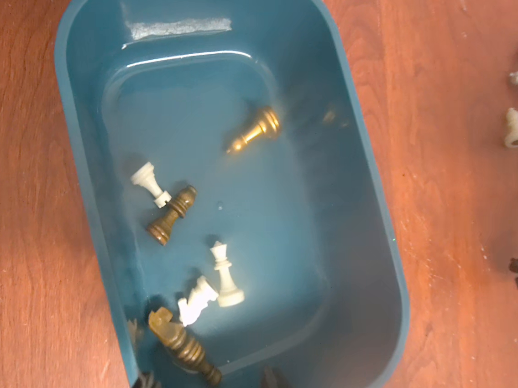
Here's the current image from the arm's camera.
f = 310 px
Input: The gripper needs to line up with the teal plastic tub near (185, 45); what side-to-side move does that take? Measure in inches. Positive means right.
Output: -0.9
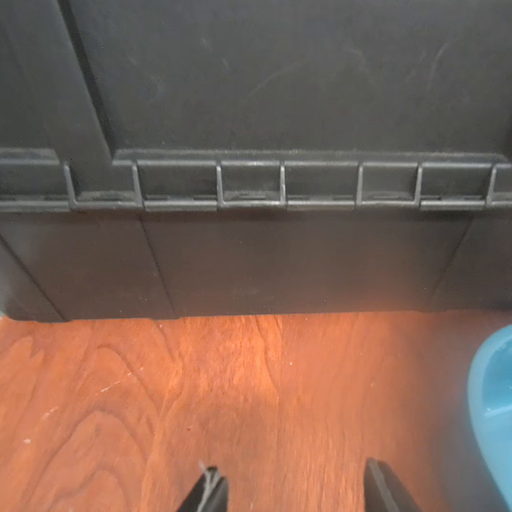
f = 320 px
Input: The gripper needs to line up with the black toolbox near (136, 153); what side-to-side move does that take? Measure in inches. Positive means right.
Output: -2.5
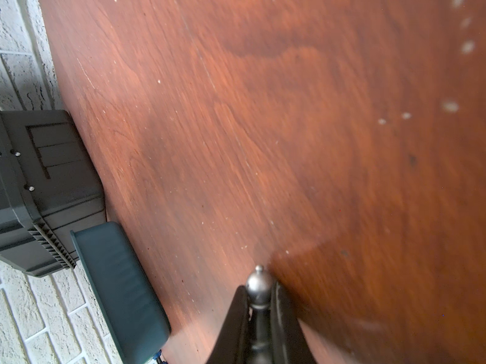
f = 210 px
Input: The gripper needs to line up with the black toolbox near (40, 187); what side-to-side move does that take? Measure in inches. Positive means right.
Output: -14.3
